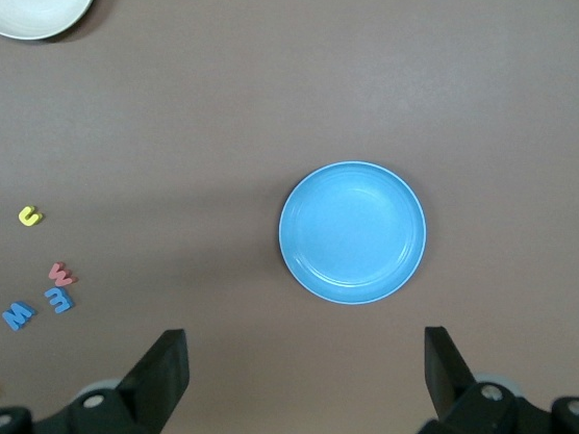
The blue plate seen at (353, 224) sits 39.8 centimeters from the gripper's fingertips.
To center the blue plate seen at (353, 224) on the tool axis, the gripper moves 4.2 centimeters right and 3.8 centimeters down.
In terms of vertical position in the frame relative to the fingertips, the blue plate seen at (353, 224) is further up.
